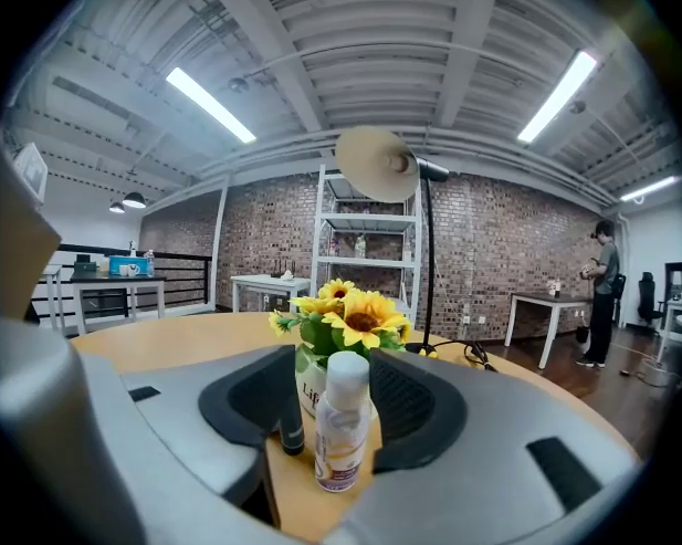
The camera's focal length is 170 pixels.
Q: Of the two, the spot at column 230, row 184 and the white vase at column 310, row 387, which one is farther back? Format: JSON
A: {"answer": "spot at column 230, row 184"}
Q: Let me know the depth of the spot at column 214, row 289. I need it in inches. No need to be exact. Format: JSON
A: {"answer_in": 104}
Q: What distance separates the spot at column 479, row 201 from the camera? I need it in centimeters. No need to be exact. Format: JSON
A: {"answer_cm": 186}
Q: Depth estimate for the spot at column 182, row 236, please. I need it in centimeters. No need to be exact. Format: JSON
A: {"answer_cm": 306}
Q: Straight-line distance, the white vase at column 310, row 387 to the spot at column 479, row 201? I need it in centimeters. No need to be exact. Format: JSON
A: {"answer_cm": 284}
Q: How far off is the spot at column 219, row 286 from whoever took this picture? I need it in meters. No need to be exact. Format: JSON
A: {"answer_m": 2.77}
